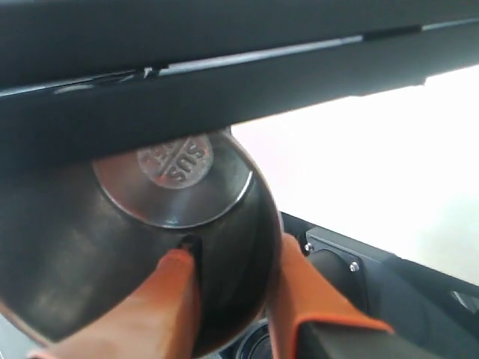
need to line the fingers up with the mug at <175, 191>, which way, left or right?
left
Tell the distance of the fingers tips to the rack bar at <224, 74>. Answer in millimetres. Roughly is fine. Digits only.
72
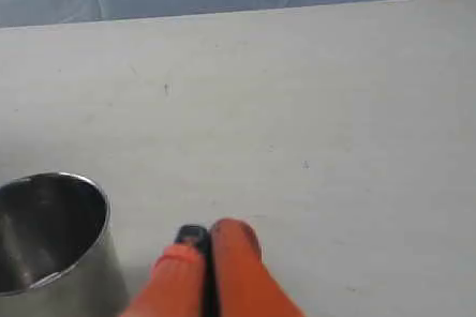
need to line the fingers up with the steel mug at <33, 262>, which way, left or right?
left
